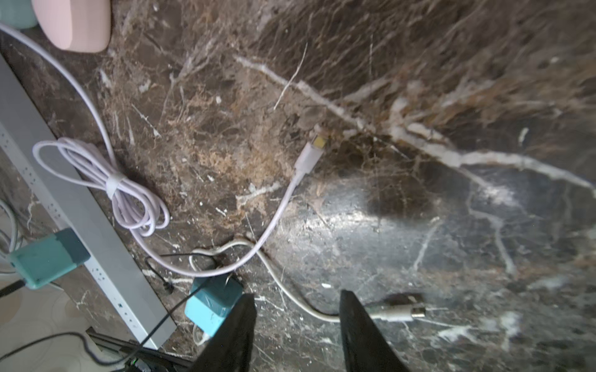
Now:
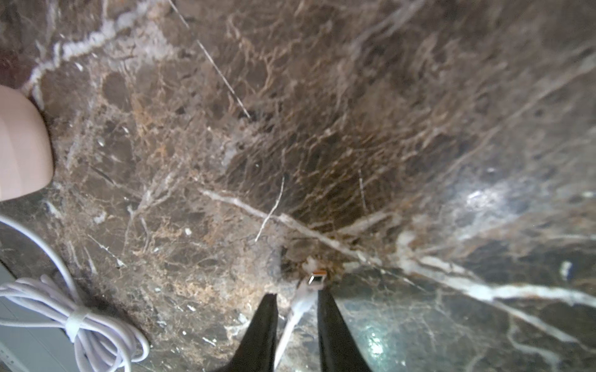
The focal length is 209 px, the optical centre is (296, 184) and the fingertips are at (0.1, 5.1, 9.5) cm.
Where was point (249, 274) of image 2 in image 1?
[264, 143]
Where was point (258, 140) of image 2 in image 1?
[291, 4]
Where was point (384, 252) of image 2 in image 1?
[379, 119]
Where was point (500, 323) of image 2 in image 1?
[462, 190]
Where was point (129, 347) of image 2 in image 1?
[155, 210]
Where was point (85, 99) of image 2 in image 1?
out of view
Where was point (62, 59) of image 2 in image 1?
out of view
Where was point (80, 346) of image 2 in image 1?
[116, 203]
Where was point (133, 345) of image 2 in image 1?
[158, 209]
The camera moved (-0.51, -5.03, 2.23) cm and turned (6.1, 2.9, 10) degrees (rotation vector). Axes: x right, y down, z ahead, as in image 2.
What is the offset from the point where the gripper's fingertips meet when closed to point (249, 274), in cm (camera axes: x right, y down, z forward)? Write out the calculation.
In image 1: (264, 143)
Lens distortion: small, but non-square pixels can throw off triangulation
Depth: about 11.1 cm
Right of the camera: about -2.5 cm
Down from the camera: about 4.5 cm
From the fingertips = (right, down, depth) - fingertips = (-2.5, 4.5, 11.1) - (0.1, 5.1, 9.5) = (-2.6, -0.6, 1.6) cm
Would the fingertips close on that exact spot? no
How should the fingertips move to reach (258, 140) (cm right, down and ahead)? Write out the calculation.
In image 1: (291, 4)
Lens distortion: small, but non-square pixels can throw off triangulation
Depth: about 8.4 cm
Right of the camera = (x - centre x) * depth / focal length = (258 - 296) * 8.4 / 209 = -1.5 cm
Down from the camera = (y - centre y) * depth / focal length = (140 - 184) * 8.4 / 209 = -1.8 cm
From the fingertips = (right, down, depth) - fingertips = (-1.5, -1.8, 8.4) - (0.1, 5.1, 9.5) = (-1.6, -6.9, -1.1) cm
Would the fingertips close on that exact spot? no
